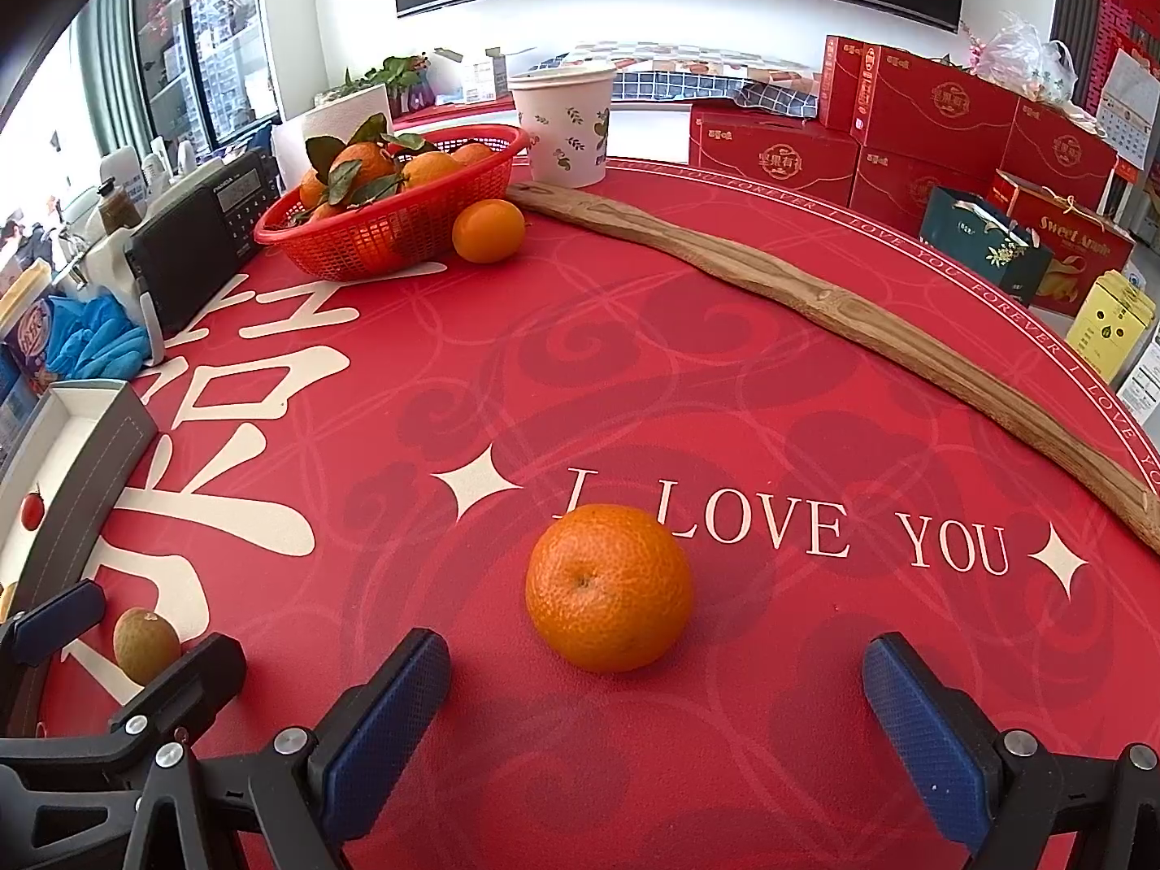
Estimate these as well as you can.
Any idea how wide the orange at pixel 610,587 is (mm)? 34 millimeters
What is the Euclidean distance between the white cup at pixel 566,128 and the long wooden back scratcher at pixel 895,343 (mm)? 233 millimeters
ok so the long wooden back scratcher at pixel 895,343 and the orange at pixel 610,587, which one is further away from the camera in this shot the long wooden back scratcher
